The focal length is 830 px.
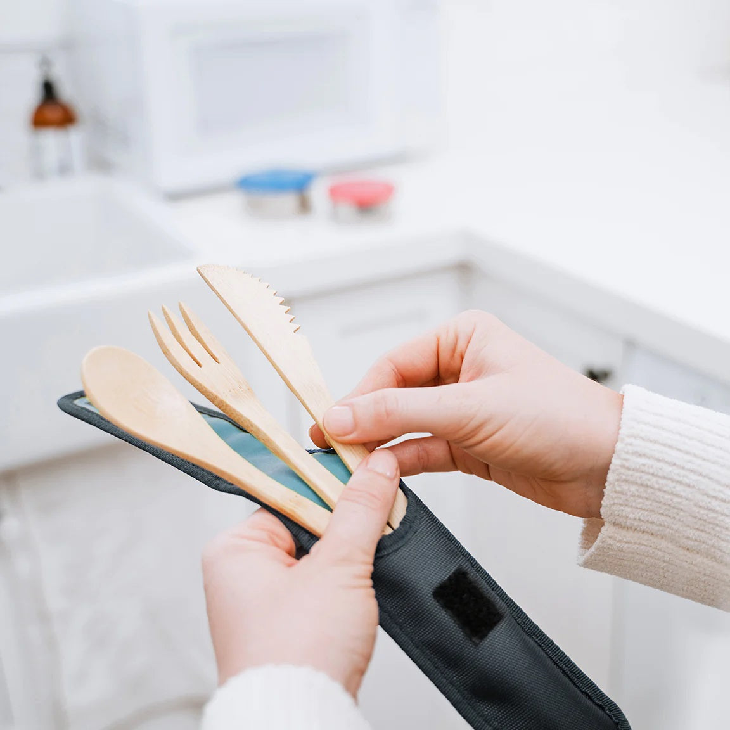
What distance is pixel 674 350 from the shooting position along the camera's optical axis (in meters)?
0.71

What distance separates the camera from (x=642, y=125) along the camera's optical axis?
54.0 inches

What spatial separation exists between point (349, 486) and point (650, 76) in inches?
54.7

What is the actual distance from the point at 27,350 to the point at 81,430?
0.10m

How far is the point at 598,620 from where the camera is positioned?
2.91 feet

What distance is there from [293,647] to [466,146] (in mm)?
1096

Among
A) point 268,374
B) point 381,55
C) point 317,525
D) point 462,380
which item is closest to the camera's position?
point 317,525

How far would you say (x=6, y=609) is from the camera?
2.87 ft

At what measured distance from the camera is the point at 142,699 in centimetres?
99

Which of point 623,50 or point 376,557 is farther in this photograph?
point 623,50

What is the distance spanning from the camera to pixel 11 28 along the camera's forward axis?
3.75 ft

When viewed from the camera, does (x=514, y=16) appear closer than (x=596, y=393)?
No

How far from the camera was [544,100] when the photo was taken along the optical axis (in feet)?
4.94

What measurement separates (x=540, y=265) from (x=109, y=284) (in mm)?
427

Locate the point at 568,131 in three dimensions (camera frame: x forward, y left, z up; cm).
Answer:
(141, -34, 40)

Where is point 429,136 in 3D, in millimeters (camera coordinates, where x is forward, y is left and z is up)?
(1243, -96, 342)

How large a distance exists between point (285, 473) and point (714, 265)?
0.50m

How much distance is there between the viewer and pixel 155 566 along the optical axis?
3.08 ft

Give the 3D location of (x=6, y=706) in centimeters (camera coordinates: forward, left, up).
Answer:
(91, 39, -38)

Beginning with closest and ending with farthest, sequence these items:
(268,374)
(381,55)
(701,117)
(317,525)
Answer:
(317,525) → (268,374) → (381,55) → (701,117)

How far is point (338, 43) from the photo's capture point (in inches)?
45.1

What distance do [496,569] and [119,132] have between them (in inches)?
30.5

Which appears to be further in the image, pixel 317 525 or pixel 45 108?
pixel 45 108
